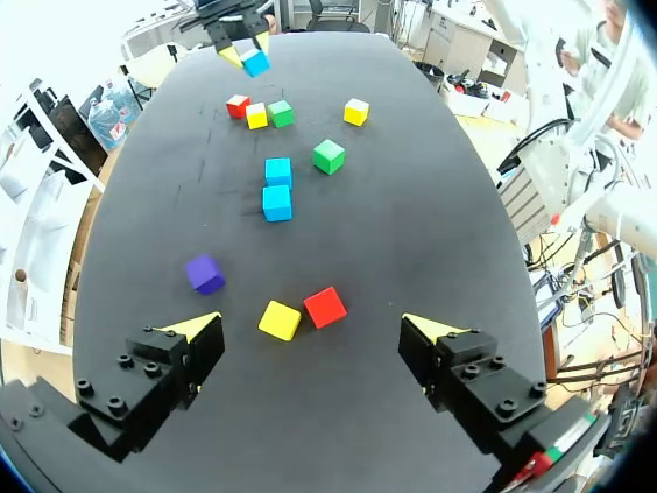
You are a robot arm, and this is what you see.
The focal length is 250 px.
To bring the small red cube at pixel (326,309) over to the green cube at pixel (329,155), does the robot need to move it down or up in the image? up
For the small red cube at pixel (326,309), the stationary target, which direction must the purple cube at pixel (204,275) be moved horizontally in the image? right
in the photo, does the green cube at pixel (329,155) have to go down or up to get to the yellow cube at pixel (280,321)? down
With the purple cube at pixel (204,275) as reference, answer right or left: where is the green cube at pixel (329,155) in the image? right
Tell me if the green cube at pixel (329,155) is up or down from the purple cube at pixel (204,275) in this photo. up
